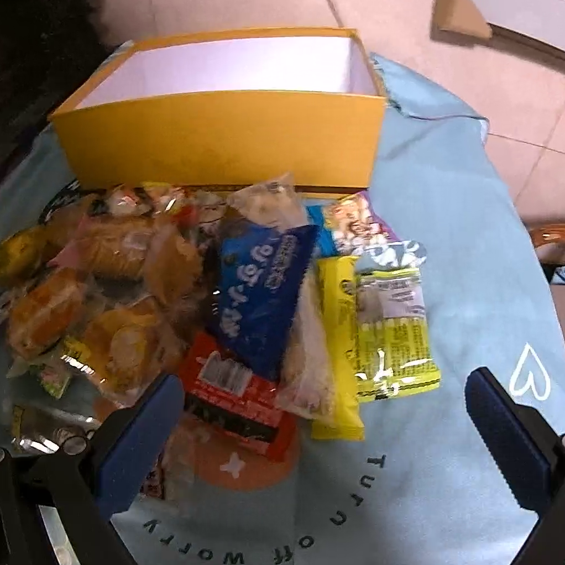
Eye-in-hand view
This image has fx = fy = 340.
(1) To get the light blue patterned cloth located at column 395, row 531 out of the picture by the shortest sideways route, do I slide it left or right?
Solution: right
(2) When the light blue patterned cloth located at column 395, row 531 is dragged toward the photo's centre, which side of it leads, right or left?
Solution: left
